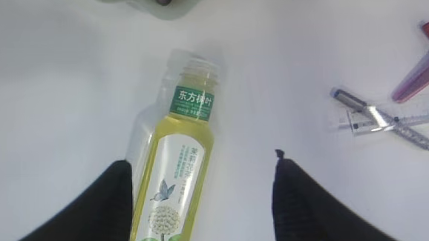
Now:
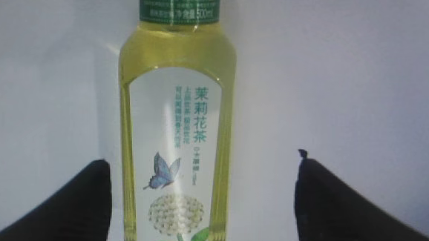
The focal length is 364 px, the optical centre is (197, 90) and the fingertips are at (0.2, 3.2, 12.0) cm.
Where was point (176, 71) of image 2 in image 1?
[184, 137]
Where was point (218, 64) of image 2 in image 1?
[205, 139]
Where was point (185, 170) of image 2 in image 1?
[176, 192]
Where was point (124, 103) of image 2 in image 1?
[153, 148]
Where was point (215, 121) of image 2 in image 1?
[197, 168]
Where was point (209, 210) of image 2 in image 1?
[183, 222]
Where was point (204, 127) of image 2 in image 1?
[191, 170]
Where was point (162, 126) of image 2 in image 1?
[170, 164]
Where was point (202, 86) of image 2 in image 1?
[195, 147]
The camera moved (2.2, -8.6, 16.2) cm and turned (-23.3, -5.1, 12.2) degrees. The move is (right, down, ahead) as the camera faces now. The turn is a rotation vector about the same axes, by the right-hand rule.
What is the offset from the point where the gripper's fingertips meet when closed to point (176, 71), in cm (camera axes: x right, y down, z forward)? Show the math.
Match in image 1: (184, 137)
Lens distortion: small
With the camera's turn undone = (184, 137) rotated by (23.3, 5.1, -12.2) degrees = (211, -15)
Shift in y = -15 − 71 = -86 px
Pixels from centre = -15 − 90 = -105 px
Depth = (focal length × move down − pixels from centre × move ahead) / shift = (364 × (-8.6) − (-105) × 16.2) / (-86) = (-3130.4 − (-1701)) / (-86) = -1429.4 / (-86) = 16.6 cm
Right of the camera = (x − centre x) × depth / focal length = (176 − 197) × 16.6 / 364 = -1.0 cm
Down from the camera = (y − centre y) × depth / focal length = (71 − 90) × 16.6 / 364 = -0.9 cm
Offset = (right, down, depth) − fingertips = (-1.0, -0.9, 16.6) − (0.2, 3.2, 12.0) = (-1.2, -4.1, 4.6) cm
Between the fingers? no
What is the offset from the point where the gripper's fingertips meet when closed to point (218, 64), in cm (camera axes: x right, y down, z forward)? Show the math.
Match in image 1: (205, 139)
Lens distortion: small
With the camera's turn undone = (205, 139) rotated by (23.3, 5.1, -12.2) degrees = (233, -18)
Shift in y = -18 − 64 = -82 px
Pixels from centre = -18 − 90 = -108 px
Depth = (focal length × move down − pixels from centre × move ahead) / shift = (364 × (-8.6) − (-108) × 16.2) / (-82) = (-3130.4 − (-1749.6)) / (-82) = -1380.8 / (-82) = 16.8 cm
Right of the camera = (x − centre x) × depth / focal length = (218 − 197) × 16.8 / 364 = 1.0 cm
Down from the camera = (y − centre y) × depth / focal length = (64 − 90) × 16.8 / 364 = -1.2 cm
Offset = (right, down, depth) − fingertips = (1.0, -1.2, 16.8) − (0.2, 3.2, 12.0) = (0.8, -4.4, 4.8) cm
Between the fingers? no
